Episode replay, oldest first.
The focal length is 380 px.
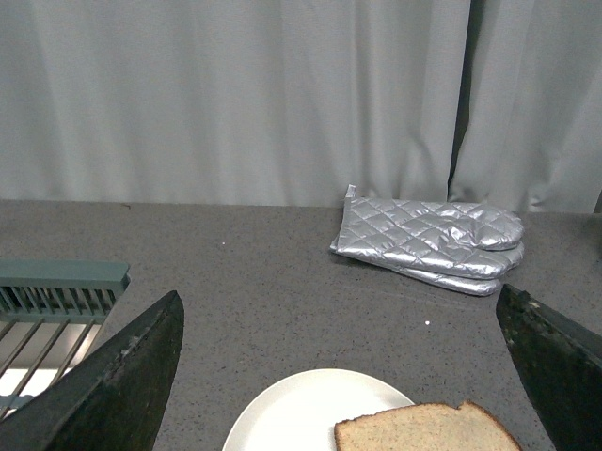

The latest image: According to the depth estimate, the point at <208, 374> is 38 cm from the camera.
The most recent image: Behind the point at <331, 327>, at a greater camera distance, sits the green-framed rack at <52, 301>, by 7 cm.
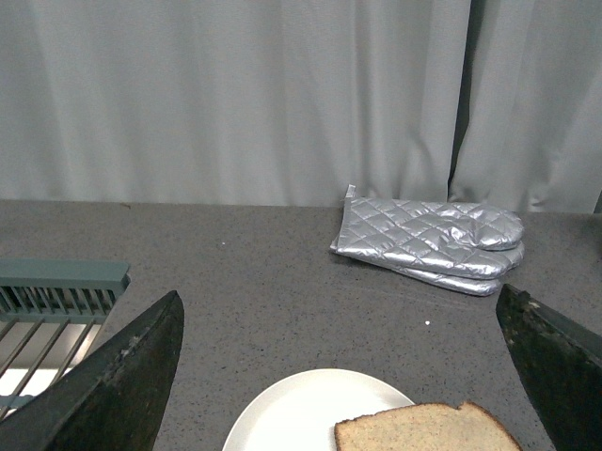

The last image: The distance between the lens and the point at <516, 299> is 9 cm.
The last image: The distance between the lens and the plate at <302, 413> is 34 cm.
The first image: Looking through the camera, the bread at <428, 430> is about 30 cm away.
